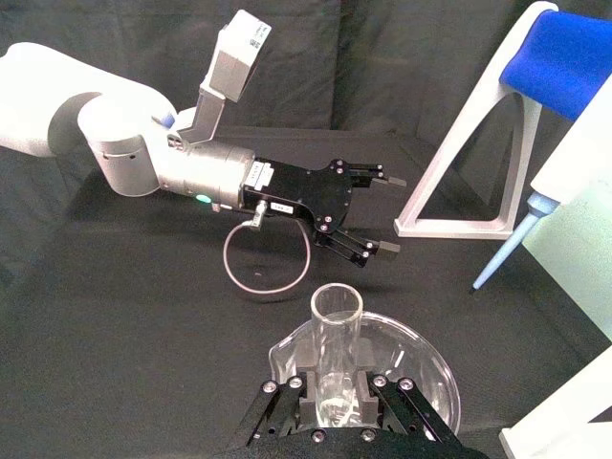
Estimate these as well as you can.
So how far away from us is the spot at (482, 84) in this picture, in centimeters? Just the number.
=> 39.6
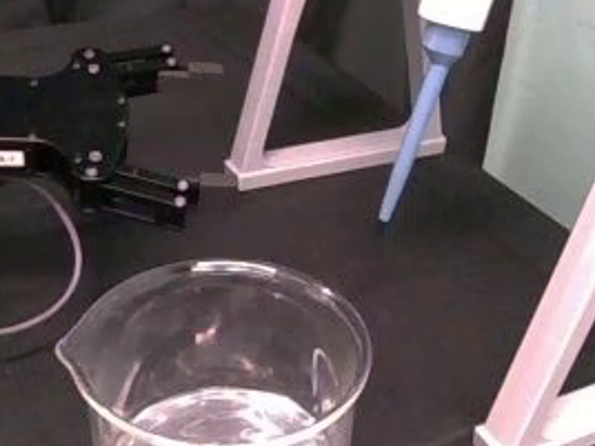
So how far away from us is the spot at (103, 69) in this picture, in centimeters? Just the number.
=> 44.4
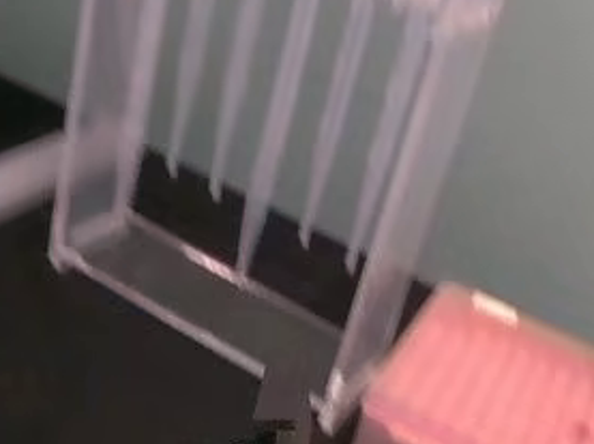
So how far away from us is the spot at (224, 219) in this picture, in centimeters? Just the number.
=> 46.6
